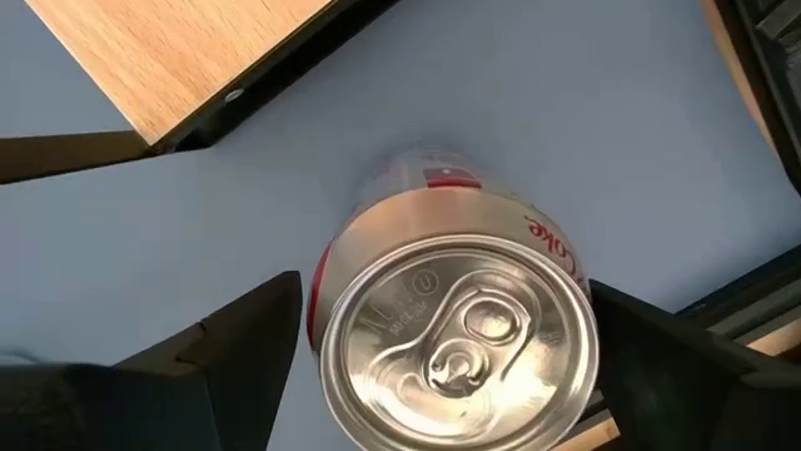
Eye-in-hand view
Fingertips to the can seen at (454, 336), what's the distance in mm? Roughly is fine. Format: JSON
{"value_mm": 25}

